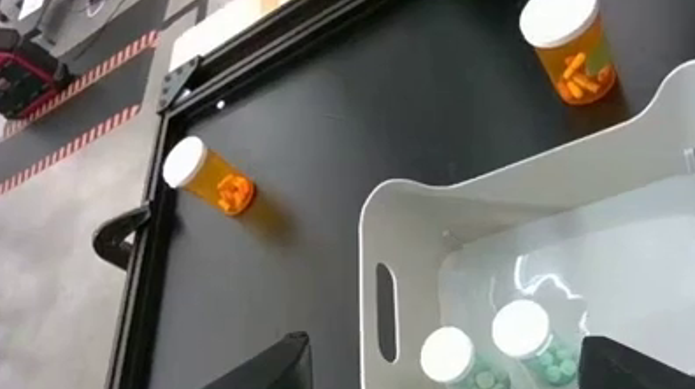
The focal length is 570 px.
> Determine whether the white cap at column 562, row 7 must move left or right to become horizontally centred in the image.
left
> Out of reach or not: with a 0.1 metres straight-line reach from the fingertips, is the small white-capped bottle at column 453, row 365 out of reach? (Y/N)
Y
